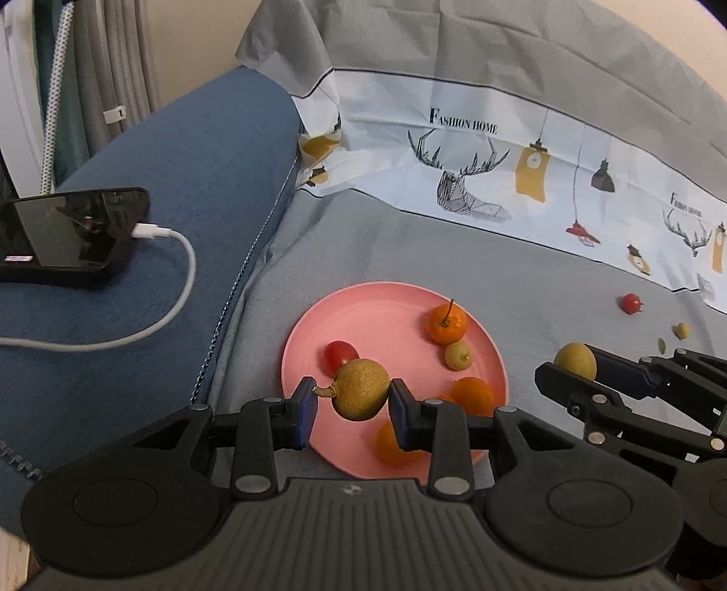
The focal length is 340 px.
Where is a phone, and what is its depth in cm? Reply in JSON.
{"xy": [79, 241], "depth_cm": 14.7}
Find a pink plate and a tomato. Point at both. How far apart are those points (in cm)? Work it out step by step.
Pink plate: pixel (382, 318), depth ≈ 33.3 cm
Tomato: pixel (336, 353), depth ≈ 28.2 cm
Offset across the image ≈ 5.0 cm
Depth offset = 33.3 - 28.2 = 5.1 cm
Distance = sqrt(offset across the image^2 + depth offset^2) = sqrt(5.0^2 + 5.1^2) = 7.1 cm
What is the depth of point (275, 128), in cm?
38.2
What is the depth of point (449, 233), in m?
0.449
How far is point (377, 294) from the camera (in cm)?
34.2
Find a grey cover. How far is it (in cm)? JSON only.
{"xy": [569, 56], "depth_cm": 39.1}
